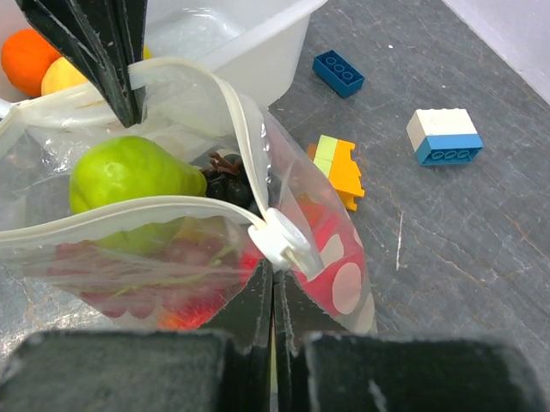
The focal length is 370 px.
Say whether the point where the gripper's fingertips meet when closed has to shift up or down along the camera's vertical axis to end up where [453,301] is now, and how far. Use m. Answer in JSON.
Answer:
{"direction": "down", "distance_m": 0.072}

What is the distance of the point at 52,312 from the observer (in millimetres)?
312

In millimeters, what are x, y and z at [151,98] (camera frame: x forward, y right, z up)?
(211, -71, 62)

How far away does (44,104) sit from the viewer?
0.206m

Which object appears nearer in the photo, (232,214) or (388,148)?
(232,214)

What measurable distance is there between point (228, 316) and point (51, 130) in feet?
0.626

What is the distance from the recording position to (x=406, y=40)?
501 mm

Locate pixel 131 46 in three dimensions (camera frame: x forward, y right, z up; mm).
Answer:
(192, -75, 83)

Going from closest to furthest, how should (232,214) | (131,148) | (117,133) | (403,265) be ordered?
(232,214) < (131,148) < (117,133) < (403,265)

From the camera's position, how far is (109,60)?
7.37 inches

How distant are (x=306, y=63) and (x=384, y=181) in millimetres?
183

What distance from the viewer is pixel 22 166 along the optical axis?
0.201 metres

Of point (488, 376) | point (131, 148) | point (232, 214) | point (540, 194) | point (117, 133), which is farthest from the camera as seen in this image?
point (540, 194)

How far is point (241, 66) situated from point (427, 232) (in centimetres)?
24.3

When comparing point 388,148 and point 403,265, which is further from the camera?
point 388,148

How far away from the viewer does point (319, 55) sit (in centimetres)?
44.8

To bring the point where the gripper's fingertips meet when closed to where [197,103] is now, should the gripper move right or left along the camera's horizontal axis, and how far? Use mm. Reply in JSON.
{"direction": "left", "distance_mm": 41}

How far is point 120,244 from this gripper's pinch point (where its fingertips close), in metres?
0.062

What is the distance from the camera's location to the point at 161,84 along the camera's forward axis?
0.674ft

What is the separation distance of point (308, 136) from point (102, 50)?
262 mm

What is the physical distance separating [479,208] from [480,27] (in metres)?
0.307

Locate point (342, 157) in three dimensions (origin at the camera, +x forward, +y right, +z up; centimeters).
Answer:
(37.3, 6.7, 4.8)

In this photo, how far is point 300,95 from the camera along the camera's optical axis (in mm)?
439

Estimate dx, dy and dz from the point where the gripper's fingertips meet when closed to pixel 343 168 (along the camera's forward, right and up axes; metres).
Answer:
(0.219, 0.070, 0.054)

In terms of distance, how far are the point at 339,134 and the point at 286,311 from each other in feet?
1.186

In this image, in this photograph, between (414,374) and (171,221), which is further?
(171,221)

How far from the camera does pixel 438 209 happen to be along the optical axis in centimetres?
39.0
